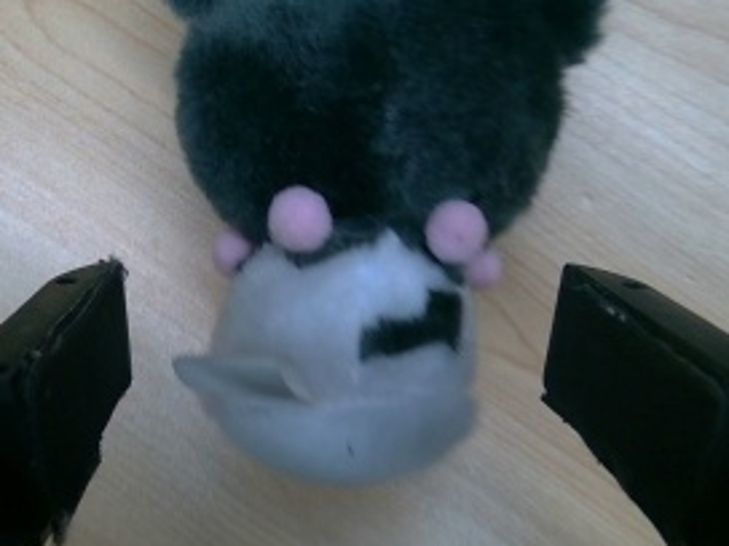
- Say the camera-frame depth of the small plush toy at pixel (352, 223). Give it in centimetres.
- 9.6cm.
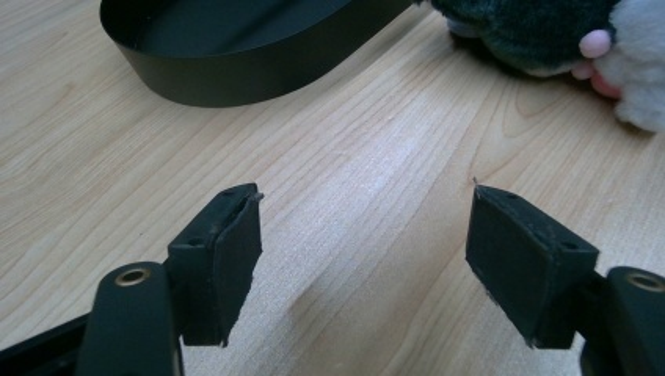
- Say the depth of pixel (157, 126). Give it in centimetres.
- 17.8cm.
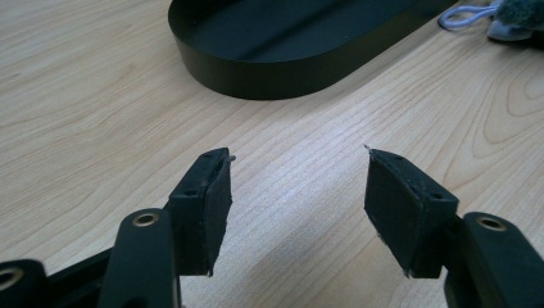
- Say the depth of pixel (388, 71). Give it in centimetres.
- 20.0cm.
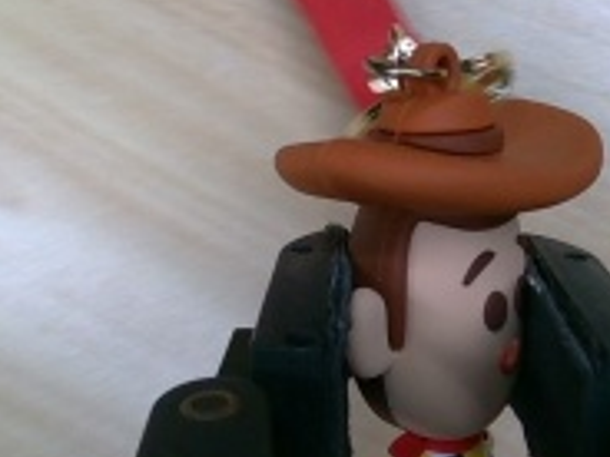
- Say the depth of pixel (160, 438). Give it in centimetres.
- 6.7cm.
